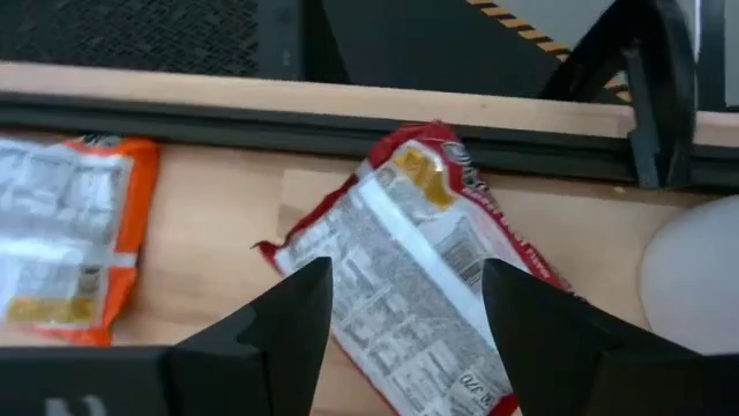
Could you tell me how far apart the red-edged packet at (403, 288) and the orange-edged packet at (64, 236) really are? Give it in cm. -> Estimated: 18 cm.
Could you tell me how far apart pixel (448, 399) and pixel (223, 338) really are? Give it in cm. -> Estimated: 12 cm.
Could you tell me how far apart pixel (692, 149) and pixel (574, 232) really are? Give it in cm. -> Estimated: 6 cm.
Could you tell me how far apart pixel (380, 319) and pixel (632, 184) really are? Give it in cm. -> Estimated: 14 cm.
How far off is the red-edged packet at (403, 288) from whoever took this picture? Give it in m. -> The camera is 0.15 m from the red-edged packet at (403, 288).
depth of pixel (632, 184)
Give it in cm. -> Looks like 19 cm.
